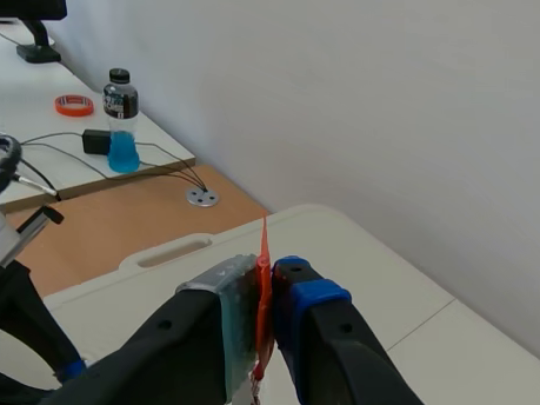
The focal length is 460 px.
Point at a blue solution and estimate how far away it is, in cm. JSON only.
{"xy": [122, 153], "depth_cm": 105.1}
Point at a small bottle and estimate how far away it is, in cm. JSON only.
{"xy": [120, 94], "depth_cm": 94.6}
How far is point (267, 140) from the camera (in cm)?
100.0
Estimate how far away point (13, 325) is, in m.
0.238
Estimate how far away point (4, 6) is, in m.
1.143
